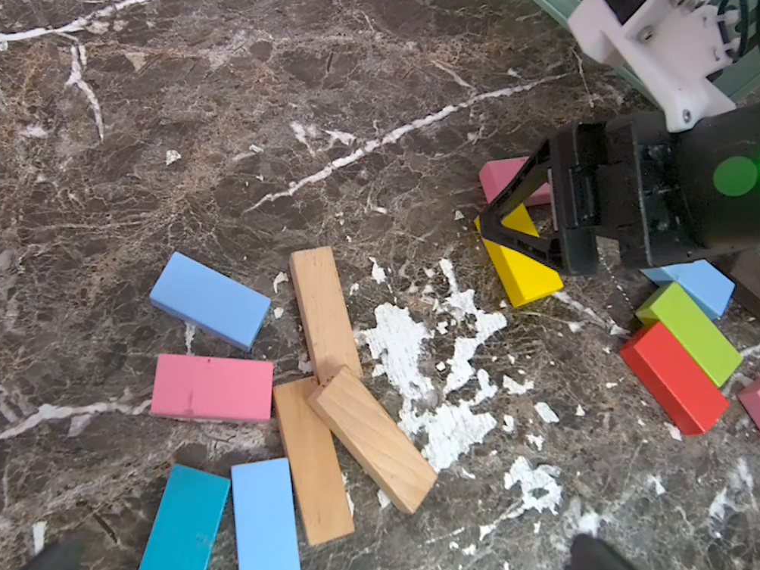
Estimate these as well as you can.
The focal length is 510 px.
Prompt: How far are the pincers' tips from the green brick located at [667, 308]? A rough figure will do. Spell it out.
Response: Thirty-two centimetres.

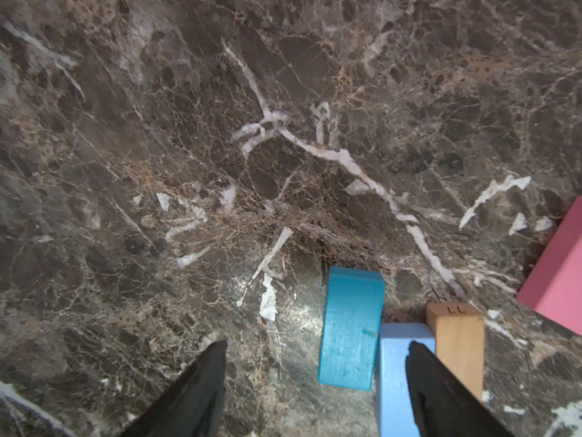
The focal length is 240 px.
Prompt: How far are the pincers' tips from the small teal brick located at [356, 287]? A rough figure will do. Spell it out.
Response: Four centimetres.

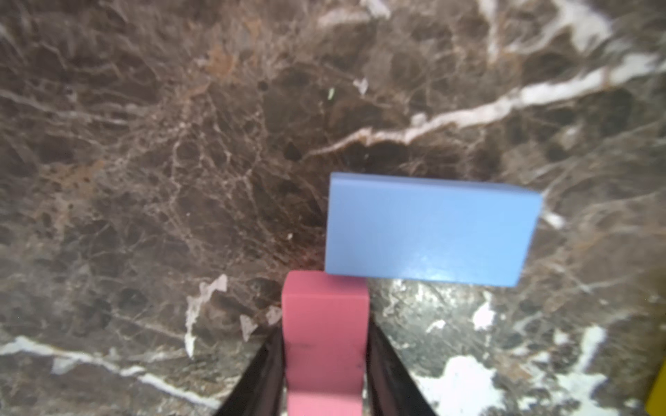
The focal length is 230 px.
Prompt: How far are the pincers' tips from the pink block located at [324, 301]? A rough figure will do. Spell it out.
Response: Three centimetres.

